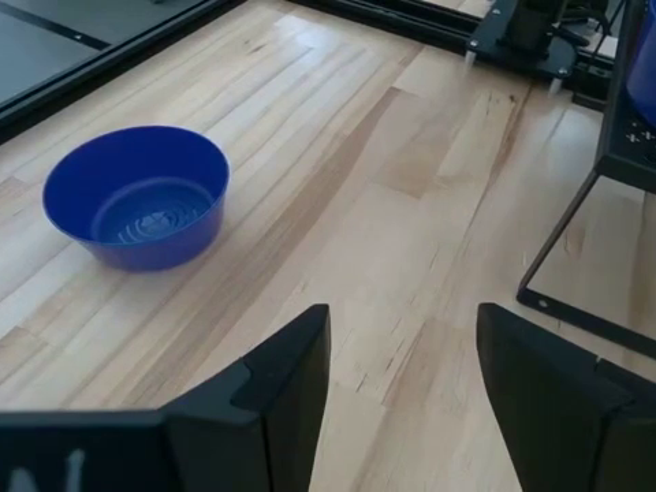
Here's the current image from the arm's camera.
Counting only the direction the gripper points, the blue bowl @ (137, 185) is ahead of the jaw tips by 25 cm.
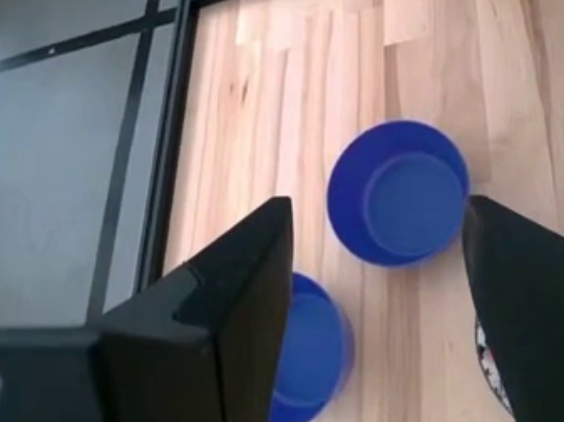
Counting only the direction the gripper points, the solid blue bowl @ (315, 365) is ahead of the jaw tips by 26 cm.
